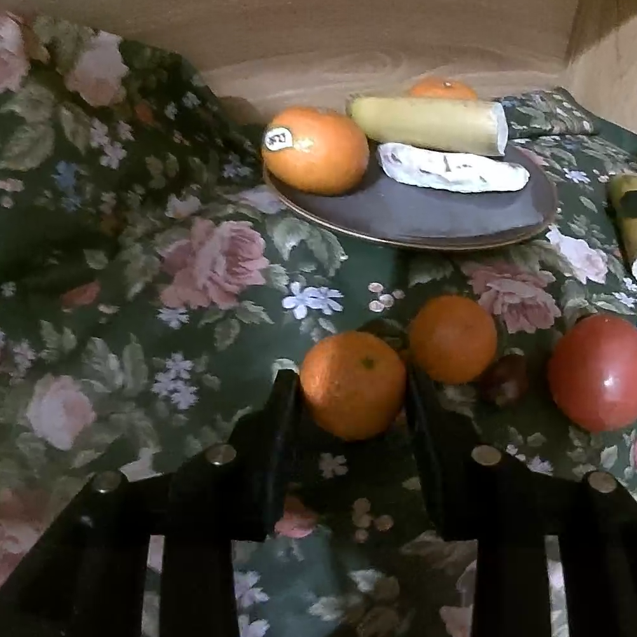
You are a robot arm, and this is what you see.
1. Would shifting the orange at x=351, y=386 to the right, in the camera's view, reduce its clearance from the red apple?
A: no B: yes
B: yes
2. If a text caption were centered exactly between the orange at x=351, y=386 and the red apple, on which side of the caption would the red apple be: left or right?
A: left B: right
B: right
